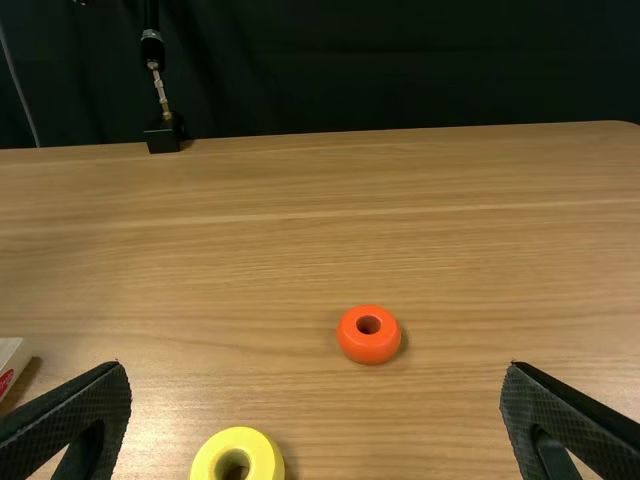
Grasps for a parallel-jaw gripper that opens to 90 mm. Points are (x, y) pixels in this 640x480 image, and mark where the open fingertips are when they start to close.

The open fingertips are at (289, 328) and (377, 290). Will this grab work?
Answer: No

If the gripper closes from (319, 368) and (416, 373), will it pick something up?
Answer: No

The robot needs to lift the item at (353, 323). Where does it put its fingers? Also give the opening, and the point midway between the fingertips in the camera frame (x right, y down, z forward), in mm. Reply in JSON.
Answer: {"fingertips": [[324, 337], [414, 344]], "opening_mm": 63, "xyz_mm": [39, 70, 274]}

